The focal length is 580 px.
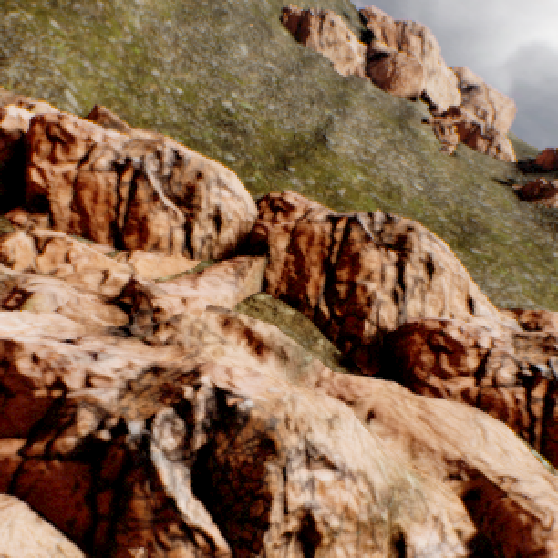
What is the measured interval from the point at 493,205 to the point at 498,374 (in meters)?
45.4

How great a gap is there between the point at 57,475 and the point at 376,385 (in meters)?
19.6

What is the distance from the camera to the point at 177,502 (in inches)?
722

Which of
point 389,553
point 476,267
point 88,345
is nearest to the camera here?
point 389,553

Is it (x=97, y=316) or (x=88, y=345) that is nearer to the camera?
(x=88, y=345)

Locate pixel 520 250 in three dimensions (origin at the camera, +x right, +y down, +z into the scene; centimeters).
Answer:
(2588, -259, 6495)

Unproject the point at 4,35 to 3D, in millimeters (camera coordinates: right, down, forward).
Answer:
(-27075, -23402, 60630)

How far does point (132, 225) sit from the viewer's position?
41.5m

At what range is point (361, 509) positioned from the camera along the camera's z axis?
20.7 metres

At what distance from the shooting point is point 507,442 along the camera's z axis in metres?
31.0

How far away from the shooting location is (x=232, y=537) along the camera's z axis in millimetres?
18290

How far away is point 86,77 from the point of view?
62.9 metres

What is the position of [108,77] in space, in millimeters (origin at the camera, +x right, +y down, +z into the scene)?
(-18470, -21143, 66151)

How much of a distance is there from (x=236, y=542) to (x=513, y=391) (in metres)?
22.2

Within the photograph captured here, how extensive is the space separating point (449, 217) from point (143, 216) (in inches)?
1527

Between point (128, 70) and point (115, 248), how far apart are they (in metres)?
35.7

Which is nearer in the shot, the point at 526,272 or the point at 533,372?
the point at 533,372

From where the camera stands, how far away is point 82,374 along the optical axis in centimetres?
2153

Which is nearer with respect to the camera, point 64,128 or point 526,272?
point 64,128

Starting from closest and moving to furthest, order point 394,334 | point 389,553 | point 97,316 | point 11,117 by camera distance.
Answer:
point 389,553 → point 97,316 → point 394,334 → point 11,117

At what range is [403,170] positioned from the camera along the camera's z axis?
75.8m

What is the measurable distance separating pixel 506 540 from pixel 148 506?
15.6 m

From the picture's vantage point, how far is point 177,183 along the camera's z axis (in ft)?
144
